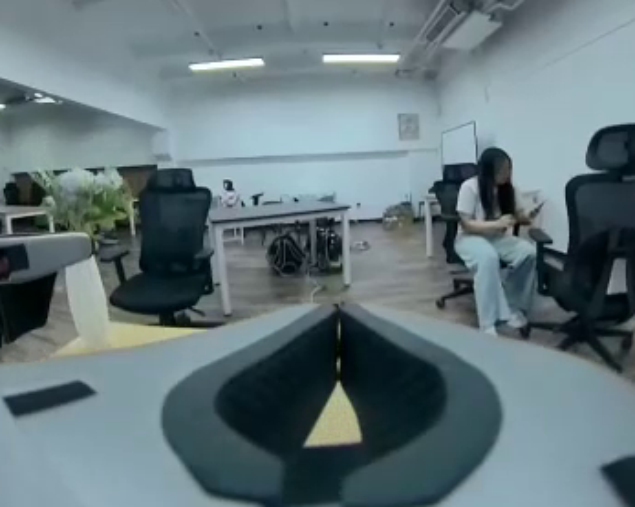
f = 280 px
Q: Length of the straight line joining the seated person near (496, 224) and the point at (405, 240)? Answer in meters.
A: 2.4
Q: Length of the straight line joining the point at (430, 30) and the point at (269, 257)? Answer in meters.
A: 3.6
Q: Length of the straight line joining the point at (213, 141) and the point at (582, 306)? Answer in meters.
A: 5.7
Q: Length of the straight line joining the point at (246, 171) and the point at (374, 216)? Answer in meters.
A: 2.7
